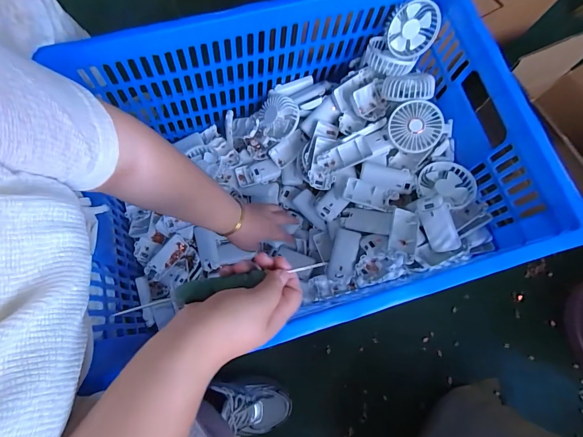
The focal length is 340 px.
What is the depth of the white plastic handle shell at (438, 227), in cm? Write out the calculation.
Endpoints: (428, 197), (446, 251)
Physical size ≈ 9.3 cm
Size in pixels = √((446 − 428)² + (251 − 197)²) = 57 px
Distance = focal length × physical size ÷ size in pixels = 340 × 9.3 ÷ 57 = 55.5 cm
